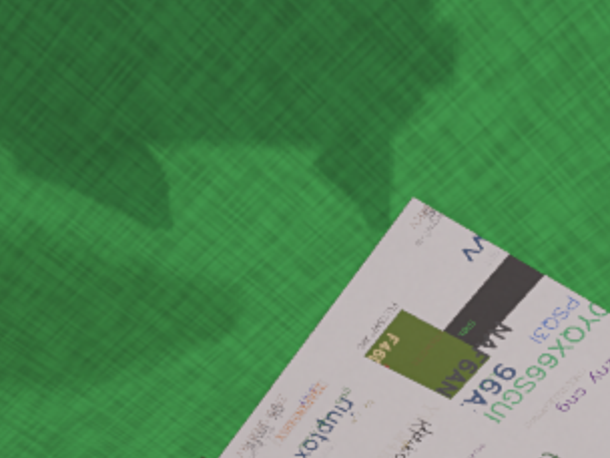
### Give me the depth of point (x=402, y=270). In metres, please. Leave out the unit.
0.170

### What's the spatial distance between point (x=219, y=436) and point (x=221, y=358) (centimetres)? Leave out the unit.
2.8

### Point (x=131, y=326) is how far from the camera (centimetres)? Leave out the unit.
18.0

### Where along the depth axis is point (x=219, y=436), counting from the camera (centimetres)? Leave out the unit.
19.7

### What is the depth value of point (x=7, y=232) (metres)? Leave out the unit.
0.169

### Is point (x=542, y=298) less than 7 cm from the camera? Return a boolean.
False

